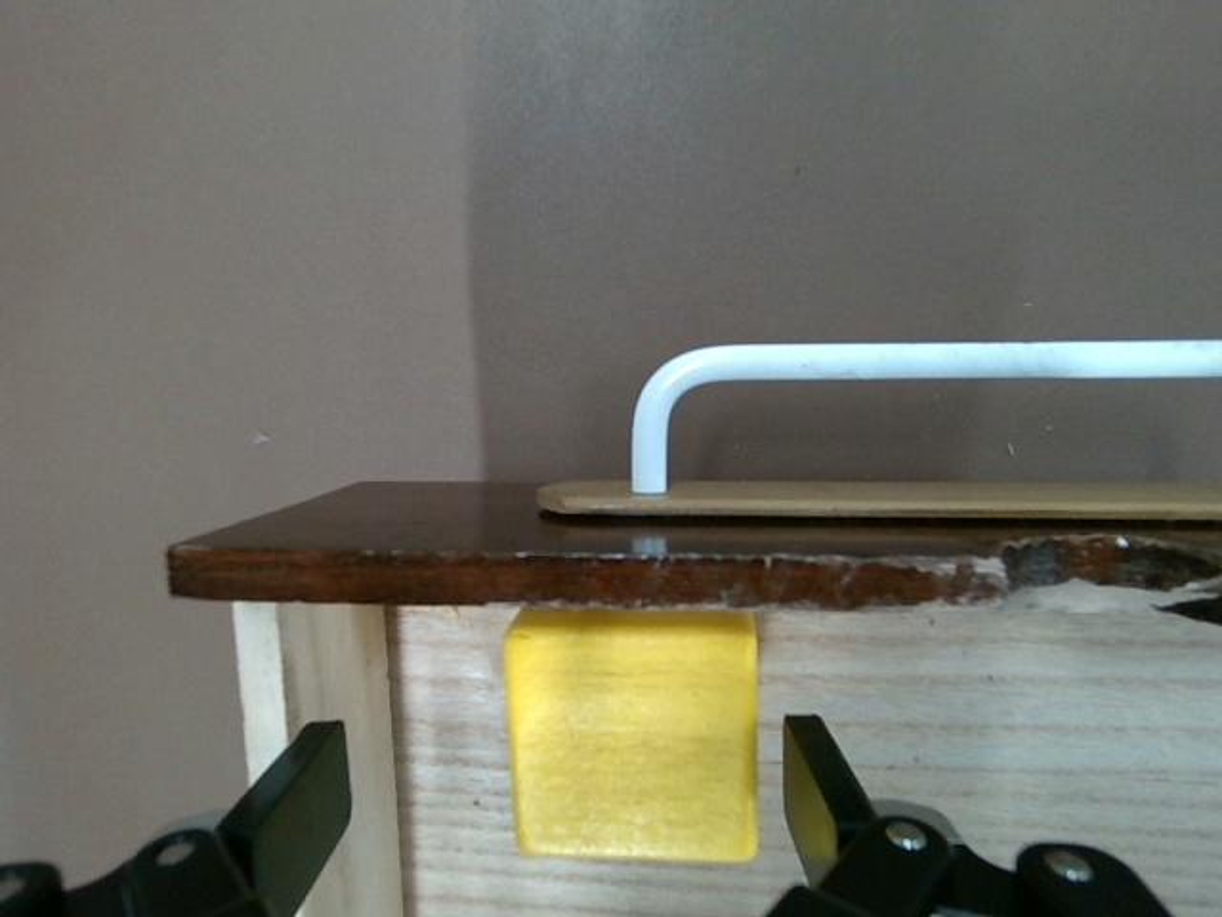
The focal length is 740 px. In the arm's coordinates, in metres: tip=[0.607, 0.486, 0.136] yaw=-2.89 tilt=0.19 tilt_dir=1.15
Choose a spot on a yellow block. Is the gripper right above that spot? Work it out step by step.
Yellow block: pixel (634, 705)
Where the gripper would land: (567, 730)
Offset right in the picture: about 0.015 m
Offset up in the picture: about 0.016 m
Picture right, in the arm's axes = (cos(yaw), sin(yaw)) = (cos(-2.89), sin(-2.89)) = (-0.969, -0.249)
Picture up, in the arm's axes = (-sin(yaw), cos(yaw)) = (0.249, -0.969)
Move = offset right * picture right + offset up * picture up = 0.015 * (-0.969, -0.249) + 0.016 * (0.249, -0.969) = (-0.011, -0.019) m
Target = tip + move = (0.607, 0.486) + (-0.011, -0.019) = (0.596, 0.467) m
Distance to move = sqrt((-0.011)^2 + (-0.019)^2) = 0.022 m
Lined up (within 0.02 m)? 0.022 >= 0.02, so no
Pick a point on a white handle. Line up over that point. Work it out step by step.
White handle: pixel (1054, 358)
Where the gripper would land: (567, 730)
Offset right in the picture: about 0.094 m
Offset up in the picture: about 0.082 m
Picture right, in the arm's axes = (cos(yaw), sin(yaw)) = (cos(-2.89), sin(-2.89)) = (-0.969, -0.249)
Picture up, in the arm's axes = (-sin(yaw), cos(yaw)) = (0.249, -0.969)
Move = offset right * picture right + offset up * picture up = 0.094 * (-0.969, -0.249) + 0.082 * (0.249, -0.969) = (-0.071, -0.103) m
Target = tip + move = (0.607, 0.486) + (-0.071, -0.103) = (0.536, 0.383) m
Distance to move = sqrt((-0.071)^2 + (-0.103)^2) = 0.125 m
Lined up to begin with (within 0.02 m)? 0.125 >= 0.02, so no
